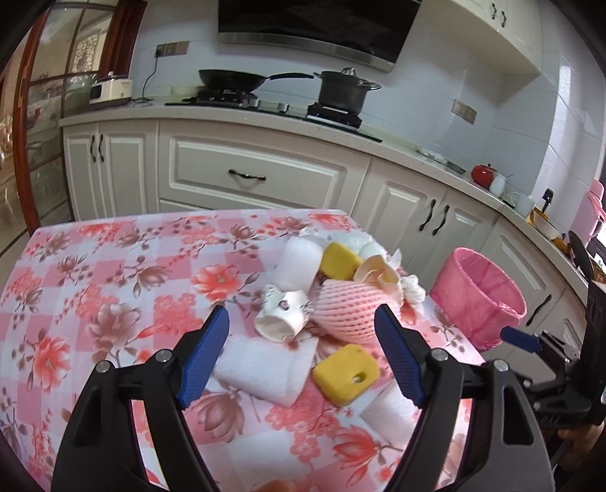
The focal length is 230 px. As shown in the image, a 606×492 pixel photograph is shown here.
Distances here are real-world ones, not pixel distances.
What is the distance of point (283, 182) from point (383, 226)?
37.4cm

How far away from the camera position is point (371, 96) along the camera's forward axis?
3.261ft

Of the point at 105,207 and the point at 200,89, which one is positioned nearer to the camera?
the point at 200,89

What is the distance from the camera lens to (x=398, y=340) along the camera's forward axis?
0.087 meters

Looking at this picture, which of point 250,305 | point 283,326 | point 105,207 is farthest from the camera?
point 105,207

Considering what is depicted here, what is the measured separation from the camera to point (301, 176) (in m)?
0.720

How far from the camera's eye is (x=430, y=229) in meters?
0.775

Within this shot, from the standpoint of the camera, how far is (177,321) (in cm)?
24.6

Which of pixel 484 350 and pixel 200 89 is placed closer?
pixel 484 350

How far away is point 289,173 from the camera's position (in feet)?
2.350

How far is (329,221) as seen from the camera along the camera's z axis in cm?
55.9

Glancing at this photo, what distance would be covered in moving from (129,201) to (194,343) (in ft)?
3.491

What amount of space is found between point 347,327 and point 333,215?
0.382 m

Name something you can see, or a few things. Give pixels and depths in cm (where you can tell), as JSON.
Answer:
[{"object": "floral tablecloth", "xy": [113, 273], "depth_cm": 26.8}, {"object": "red teapot", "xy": [483, 174], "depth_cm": 88.6}, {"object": "pink foam net", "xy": [349, 307]}, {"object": "wok", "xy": [235, 77], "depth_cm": 70.9}, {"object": "crushed paper cup", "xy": [282, 312], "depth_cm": 24.0}, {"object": "pink-lined bin", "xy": [479, 298], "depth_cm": 32.5}]

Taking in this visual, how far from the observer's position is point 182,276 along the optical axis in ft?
1.008

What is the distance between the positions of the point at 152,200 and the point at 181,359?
3.156 ft

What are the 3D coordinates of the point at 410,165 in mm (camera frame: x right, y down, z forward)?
(333, -256, 630)

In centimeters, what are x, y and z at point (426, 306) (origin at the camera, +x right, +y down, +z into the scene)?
(22.8, 10.6, 37.6)
